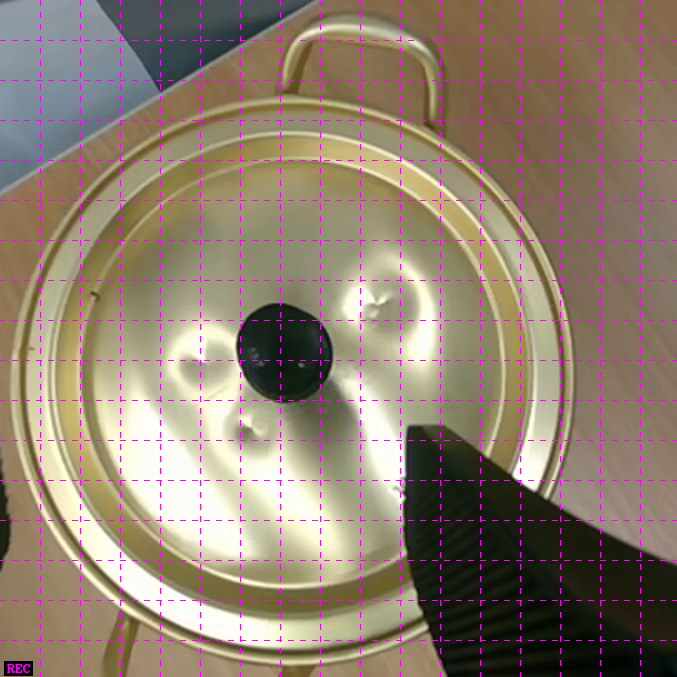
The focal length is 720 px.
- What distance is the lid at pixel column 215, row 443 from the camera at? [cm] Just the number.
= 22.0
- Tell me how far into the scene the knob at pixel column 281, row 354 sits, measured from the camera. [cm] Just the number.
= 19.3
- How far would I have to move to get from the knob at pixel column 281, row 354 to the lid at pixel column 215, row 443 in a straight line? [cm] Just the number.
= 4.6
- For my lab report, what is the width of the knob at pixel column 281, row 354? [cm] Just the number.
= 2.6
